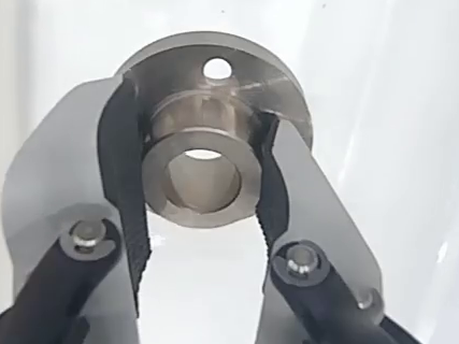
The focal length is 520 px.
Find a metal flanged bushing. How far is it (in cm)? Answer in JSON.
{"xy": [208, 91], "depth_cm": 12.5}
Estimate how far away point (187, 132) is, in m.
0.119
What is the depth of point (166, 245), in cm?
30.0
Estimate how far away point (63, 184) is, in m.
0.098
